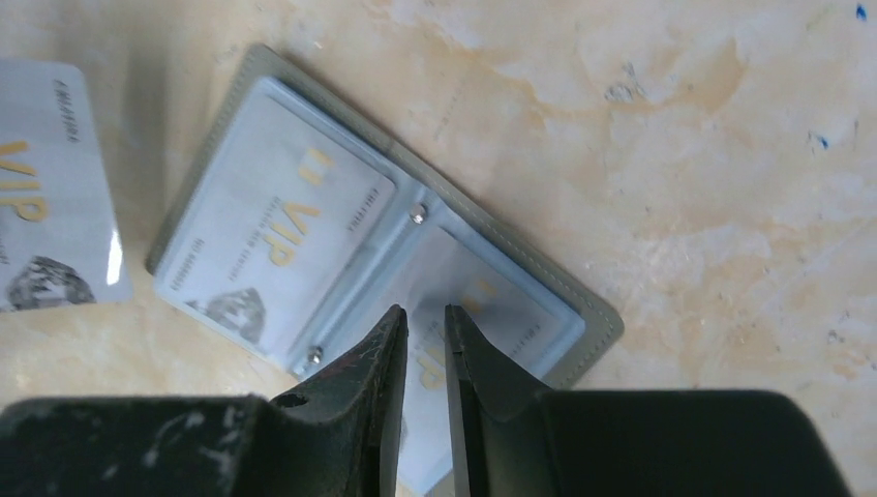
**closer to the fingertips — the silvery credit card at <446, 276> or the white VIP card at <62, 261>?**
The silvery credit card.

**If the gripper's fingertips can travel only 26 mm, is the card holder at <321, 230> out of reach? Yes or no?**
Yes.

